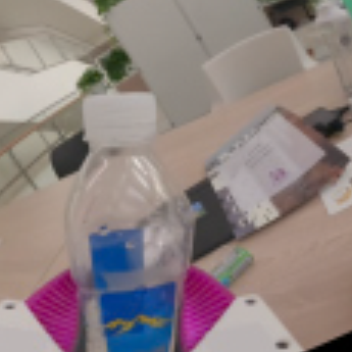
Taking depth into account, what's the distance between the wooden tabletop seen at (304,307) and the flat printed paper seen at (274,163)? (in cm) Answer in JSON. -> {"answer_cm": 26.9}
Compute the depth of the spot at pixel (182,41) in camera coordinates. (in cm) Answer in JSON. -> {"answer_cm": 257.4}
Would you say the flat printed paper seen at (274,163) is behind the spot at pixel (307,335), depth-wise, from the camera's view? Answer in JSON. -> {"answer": true}
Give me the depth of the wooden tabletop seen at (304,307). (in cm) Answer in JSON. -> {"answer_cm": 22.9}
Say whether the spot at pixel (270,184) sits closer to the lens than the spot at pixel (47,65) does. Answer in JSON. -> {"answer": true}
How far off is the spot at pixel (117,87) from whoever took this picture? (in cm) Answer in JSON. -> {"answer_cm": 308.3}
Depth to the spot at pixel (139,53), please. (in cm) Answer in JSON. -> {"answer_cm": 268.5}
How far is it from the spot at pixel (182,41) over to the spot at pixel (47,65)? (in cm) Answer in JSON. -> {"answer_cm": 329.1}
